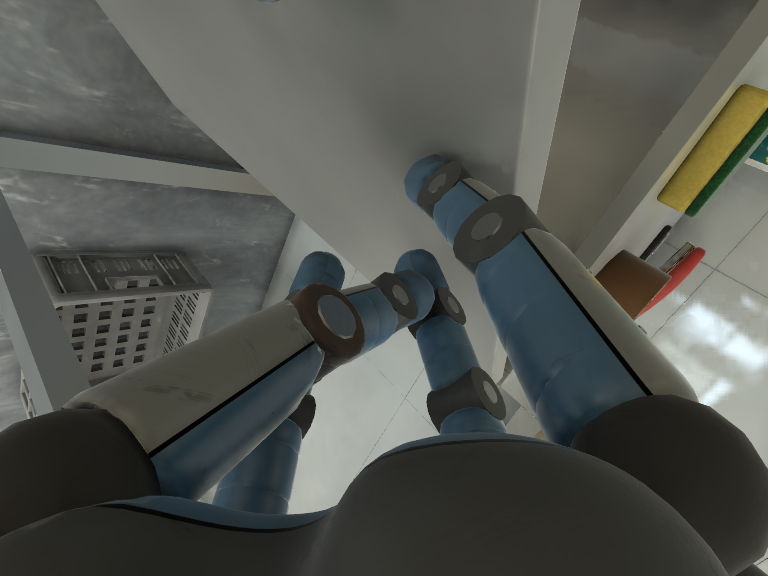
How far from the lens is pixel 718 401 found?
608 mm

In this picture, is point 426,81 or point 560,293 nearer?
point 560,293

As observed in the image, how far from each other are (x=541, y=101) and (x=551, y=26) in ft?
0.07

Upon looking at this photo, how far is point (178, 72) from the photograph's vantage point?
1.530 ft

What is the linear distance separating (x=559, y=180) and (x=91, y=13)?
80.5 cm

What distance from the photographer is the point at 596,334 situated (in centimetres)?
6.4

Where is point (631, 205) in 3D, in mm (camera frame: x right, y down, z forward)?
(192, -64, 313)

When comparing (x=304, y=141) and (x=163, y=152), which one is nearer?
(x=304, y=141)

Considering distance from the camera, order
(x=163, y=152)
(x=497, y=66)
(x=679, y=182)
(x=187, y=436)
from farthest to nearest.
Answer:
(x=163, y=152)
(x=679, y=182)
(x=497, y=66)
(x=187, y=436)

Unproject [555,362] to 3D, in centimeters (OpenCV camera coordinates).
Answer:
(2.7, 1.2, 6.5)

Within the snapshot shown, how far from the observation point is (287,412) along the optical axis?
0.08 meters

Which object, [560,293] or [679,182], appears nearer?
[560,293]

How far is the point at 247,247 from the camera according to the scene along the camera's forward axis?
3.725ft

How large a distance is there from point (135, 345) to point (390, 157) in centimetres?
110.7

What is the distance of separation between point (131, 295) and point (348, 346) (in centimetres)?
83.9

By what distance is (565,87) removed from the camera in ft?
2.24

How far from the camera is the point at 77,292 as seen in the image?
2.406ft

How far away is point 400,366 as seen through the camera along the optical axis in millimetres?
986

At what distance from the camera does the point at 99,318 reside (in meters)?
0.95

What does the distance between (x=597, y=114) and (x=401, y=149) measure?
62.2cm

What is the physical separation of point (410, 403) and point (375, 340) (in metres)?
0.90

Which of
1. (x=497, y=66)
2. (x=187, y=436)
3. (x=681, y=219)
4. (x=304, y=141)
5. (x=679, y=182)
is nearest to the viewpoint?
(x=187, y=436)

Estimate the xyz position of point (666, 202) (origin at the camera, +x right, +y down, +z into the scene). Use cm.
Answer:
(23.6, -7.2, 33.8)
